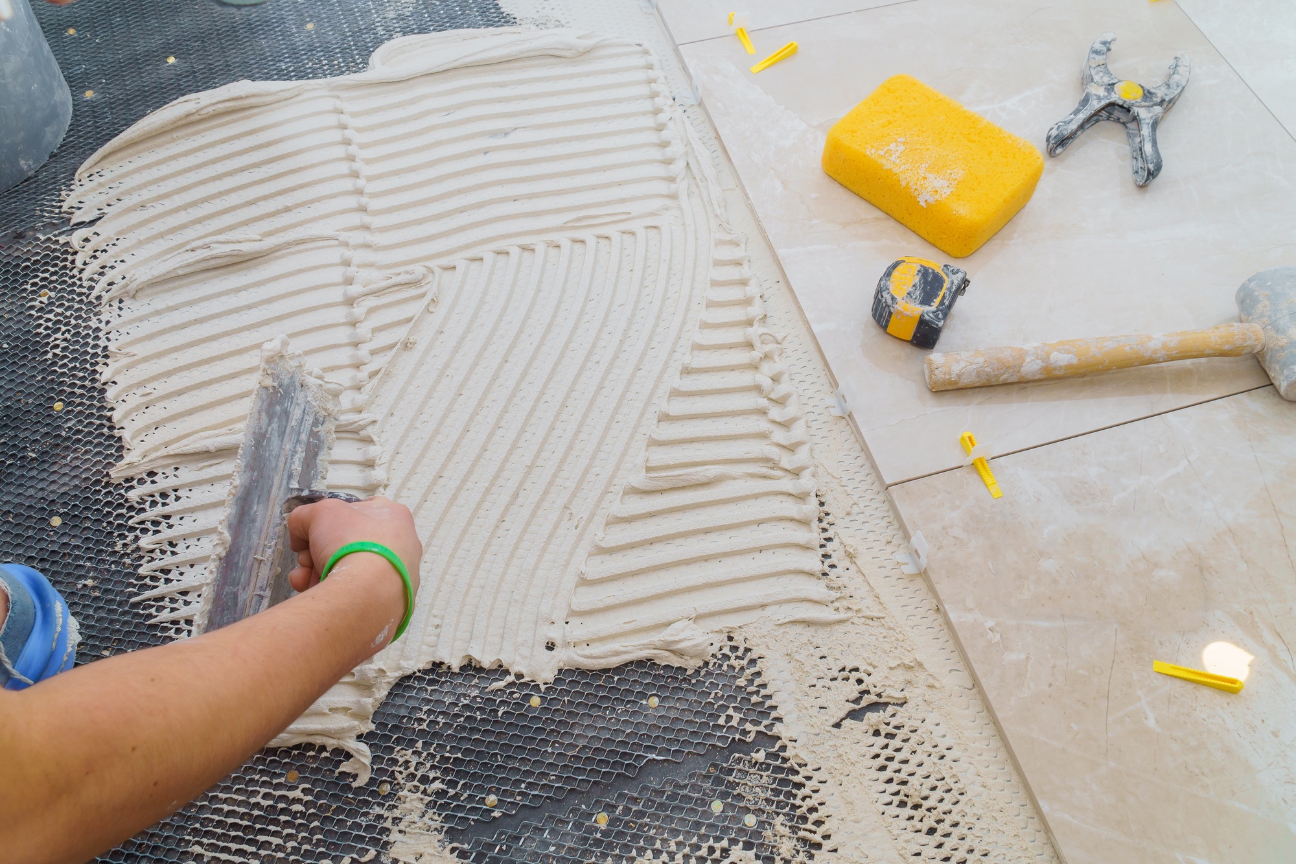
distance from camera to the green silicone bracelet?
Approx. 74.2 centimetres

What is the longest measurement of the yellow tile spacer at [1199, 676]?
Approx. 7.4 centimetres

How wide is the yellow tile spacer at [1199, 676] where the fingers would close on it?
Approx. 1.1 centimetres

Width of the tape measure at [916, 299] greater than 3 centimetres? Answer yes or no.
Yes

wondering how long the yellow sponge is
Approx. 20.9 centimetres

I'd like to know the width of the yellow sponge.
Approx. 13.3 centimetres

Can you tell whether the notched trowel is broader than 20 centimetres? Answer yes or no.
No

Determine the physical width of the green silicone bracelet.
Approx. 5.9 centimetres

